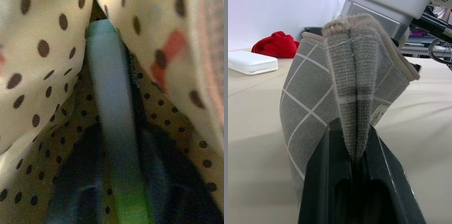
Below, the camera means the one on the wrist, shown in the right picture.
(1) What's the distance from my viewpoint to the spot at (256, 77)?
[1] 43.8 centimeters
[2] 72.6 centimeters
Solution: [1] 43.8 centimeters
(2) Could you estimate how far the spot at (306, 60) is from the camera?
[1] 23.5 centimeters
[2] 13.2 centimeters
Solution: [2] 13.2 centimeters
(3) Checking: how far is the folded plaid fabric near (325, 89) from my camera right now?
[1] 16.8 centimeters
[2] 11.5 centimeters
Solution: [2] 11.5 centimeters
(4) Need to know the nearer one: the spot at (310, 105) or the spot at (407, 11).
[1] the spot at (310, 105)
[2] the spot at (407, 11)
Solution: [1] the spot at (310, 105)
(5) I need the actual distance from the folded plaid fabric near (325, 89) to the spot at (365, 147), not the on-screen one.
[1] 6.0 centimeters
[2] 2.9 centimeters
[3] 0.7 centimeters
[4] 1.4 centimeters
Solution: [1] 6.0 centimeters
